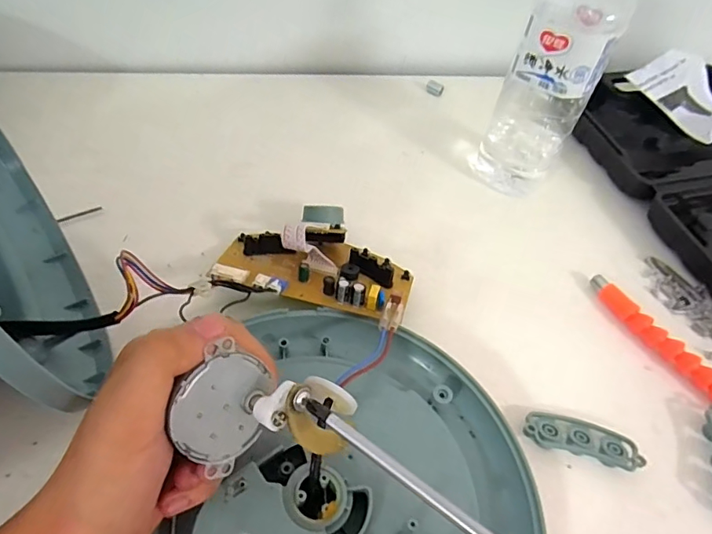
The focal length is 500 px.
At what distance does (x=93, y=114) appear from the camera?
485mm

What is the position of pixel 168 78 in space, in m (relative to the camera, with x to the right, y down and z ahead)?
(-0.204, -0.204, 0.529)

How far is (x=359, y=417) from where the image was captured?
1.029 feet

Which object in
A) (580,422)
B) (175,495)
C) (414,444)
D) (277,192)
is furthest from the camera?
(277,192)

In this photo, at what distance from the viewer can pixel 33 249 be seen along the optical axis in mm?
349

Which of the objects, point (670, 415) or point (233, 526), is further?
point (670, 415)

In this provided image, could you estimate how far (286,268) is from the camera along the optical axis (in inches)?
14.77

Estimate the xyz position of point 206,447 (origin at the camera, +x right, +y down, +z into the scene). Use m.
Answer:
(-0.064, 0.077, 0.209)

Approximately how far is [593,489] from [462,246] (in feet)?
0.659

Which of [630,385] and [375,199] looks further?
[375,199]

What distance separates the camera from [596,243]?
1.472 ft

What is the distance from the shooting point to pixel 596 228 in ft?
1.495

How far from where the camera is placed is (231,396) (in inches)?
8.39

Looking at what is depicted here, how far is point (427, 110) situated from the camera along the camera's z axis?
0.549 m

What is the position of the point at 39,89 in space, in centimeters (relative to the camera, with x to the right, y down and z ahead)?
(-32.3, -18.1, 48.8)

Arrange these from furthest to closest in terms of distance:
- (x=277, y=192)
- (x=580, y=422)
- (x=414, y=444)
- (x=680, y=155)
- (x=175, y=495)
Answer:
1. (x=680, y=155)
2. (x=277, y=192)
3. (x=580, y=422)
4. (x=414, y=444)
5. (x=175, y=495)

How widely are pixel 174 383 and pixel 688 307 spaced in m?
0.394

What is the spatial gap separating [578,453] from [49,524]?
0.975 feet

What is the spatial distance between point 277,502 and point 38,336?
179 millimetres

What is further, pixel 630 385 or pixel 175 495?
pixel 630 385

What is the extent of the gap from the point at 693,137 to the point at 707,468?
0.321 meters

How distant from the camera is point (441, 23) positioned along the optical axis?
55.7 centimetres

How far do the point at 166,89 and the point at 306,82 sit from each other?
155 millimetres
